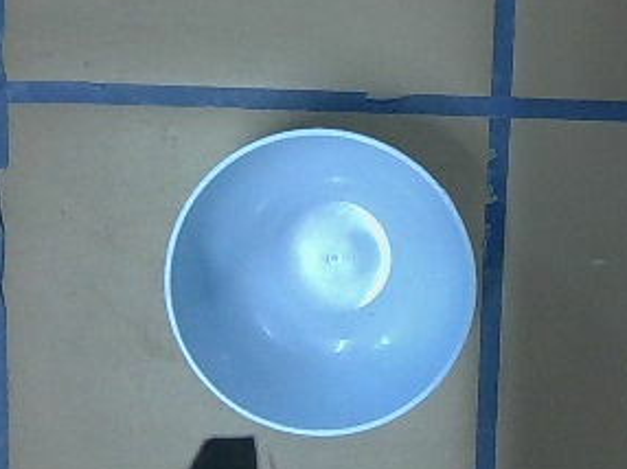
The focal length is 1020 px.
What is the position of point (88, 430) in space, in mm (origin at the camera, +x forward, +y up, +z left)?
(546, -98, 112)

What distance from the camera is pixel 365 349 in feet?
1.66

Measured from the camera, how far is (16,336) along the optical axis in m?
0.54

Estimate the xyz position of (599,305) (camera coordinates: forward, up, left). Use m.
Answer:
(0.495, -0.036, -0.141)

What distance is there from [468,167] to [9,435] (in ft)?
0.88

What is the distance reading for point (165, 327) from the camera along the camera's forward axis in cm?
53.2

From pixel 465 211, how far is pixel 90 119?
18.9 cm

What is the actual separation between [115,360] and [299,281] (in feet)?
0.34

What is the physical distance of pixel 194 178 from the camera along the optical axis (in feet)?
1.69

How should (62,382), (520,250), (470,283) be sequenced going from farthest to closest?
(62,382)
(520,250)
(470,283)

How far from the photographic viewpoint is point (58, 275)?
0.53m

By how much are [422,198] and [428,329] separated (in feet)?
0.21

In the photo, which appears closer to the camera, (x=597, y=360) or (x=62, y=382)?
(x=597, y=360)

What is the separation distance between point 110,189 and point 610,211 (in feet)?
0.81

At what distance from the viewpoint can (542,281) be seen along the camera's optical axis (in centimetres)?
49.7

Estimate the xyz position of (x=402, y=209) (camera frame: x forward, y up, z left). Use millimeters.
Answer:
(488, 12, -42)

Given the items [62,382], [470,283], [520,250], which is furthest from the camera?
[62,382]

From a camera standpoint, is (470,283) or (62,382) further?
(62,382)

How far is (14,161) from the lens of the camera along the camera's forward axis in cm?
52.3

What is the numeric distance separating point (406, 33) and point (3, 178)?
211 mm

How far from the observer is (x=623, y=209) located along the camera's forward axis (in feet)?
1.59

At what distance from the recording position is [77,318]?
0.54 metres
